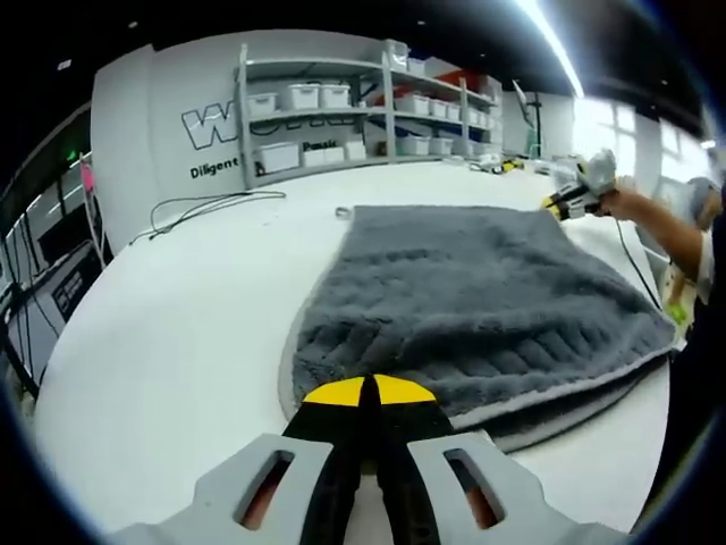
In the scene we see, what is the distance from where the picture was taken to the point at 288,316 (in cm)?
18.3

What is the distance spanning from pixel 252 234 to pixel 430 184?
1.658 ft

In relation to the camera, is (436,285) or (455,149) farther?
(455,149)

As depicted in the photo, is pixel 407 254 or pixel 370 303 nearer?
pixel 370 303

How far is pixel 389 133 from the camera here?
2320mm

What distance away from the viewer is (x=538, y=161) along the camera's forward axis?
1.21m

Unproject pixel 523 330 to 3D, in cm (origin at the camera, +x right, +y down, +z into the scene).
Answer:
(9.2, 3.5, 11.8)

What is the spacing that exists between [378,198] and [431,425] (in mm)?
494

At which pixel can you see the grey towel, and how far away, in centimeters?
[477,307], 14.4 centimeters

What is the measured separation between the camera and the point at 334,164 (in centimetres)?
237.7

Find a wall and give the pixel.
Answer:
[148,125]

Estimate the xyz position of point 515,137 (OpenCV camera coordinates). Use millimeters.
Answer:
(3065, -2780, 3721)

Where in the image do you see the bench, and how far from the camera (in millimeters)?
(170, 363), 131 millimeters

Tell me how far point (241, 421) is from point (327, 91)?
8.110 ft

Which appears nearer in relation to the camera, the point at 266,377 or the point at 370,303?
the point at 266,377

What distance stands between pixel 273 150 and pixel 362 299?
240.4 cm

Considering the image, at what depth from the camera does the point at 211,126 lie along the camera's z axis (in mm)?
1778

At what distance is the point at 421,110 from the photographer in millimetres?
2504

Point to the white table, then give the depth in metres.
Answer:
(170, 341), 0.152 metres

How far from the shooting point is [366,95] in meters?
2.47

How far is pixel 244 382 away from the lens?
126 millimetres
